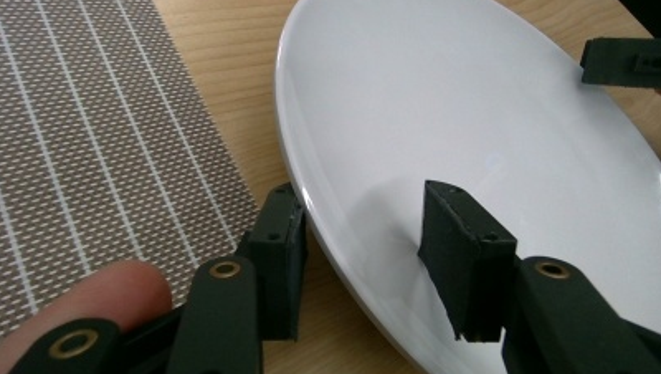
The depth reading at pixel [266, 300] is 0.07 metres.
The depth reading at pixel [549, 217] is 0.17 metres.
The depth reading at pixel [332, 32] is 0.14 metres.
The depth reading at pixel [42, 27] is 0.12 metres.
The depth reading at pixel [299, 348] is 0.11 metres.
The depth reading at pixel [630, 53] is 0.18 metres.
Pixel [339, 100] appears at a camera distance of 0.13 metres.
